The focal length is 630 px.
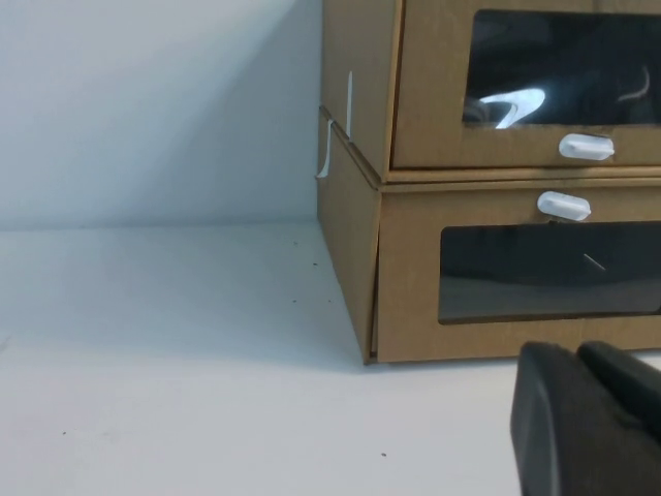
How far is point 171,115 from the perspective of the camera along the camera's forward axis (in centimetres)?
67.8

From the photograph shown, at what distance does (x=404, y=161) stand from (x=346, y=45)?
0.533 feet

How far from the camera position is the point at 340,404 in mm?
422

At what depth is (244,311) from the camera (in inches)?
21.21

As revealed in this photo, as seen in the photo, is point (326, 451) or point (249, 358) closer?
point (326, 451)

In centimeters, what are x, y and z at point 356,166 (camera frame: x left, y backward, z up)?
(-2.4, -48.0, 6.7)

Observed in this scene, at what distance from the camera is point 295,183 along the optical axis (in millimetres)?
731

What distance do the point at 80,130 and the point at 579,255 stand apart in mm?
510

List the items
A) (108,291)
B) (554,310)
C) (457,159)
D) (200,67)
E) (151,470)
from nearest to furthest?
(151,470)
(457,159)
(554,310)
(108,291)
(200,67)

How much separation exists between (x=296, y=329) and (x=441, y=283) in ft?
0.43

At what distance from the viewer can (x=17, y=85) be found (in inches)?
25.40

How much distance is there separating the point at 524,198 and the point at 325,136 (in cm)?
27.5

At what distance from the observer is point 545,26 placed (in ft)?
1.27

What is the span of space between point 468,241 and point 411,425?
0.13m

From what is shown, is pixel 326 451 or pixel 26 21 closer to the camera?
pixel 326 451

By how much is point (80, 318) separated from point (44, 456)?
0.17 meters

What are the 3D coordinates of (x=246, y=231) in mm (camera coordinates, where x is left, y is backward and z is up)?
(91, -712, 25)

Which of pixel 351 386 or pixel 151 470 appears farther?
pixel 351 386

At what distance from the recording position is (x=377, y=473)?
362 mm

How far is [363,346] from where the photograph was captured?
1.539ft

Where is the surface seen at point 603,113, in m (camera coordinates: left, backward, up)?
(-0.181, -0.414, 0.092)

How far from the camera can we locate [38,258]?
0.63 metres

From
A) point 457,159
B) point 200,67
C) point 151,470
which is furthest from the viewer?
point 200,67
